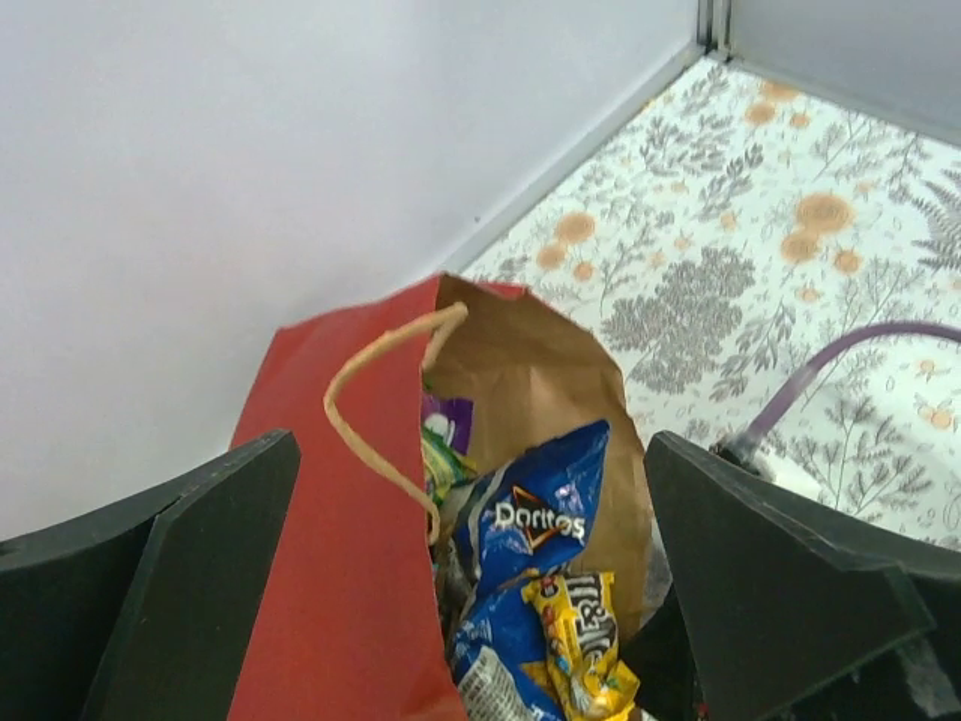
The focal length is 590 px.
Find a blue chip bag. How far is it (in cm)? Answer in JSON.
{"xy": [526, 521], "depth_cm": 36.7}
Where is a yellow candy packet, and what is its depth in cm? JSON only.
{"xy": [595, 687], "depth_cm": 32.7}
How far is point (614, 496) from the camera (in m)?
0.423
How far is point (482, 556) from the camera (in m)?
0.361
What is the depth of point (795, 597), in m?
0.080
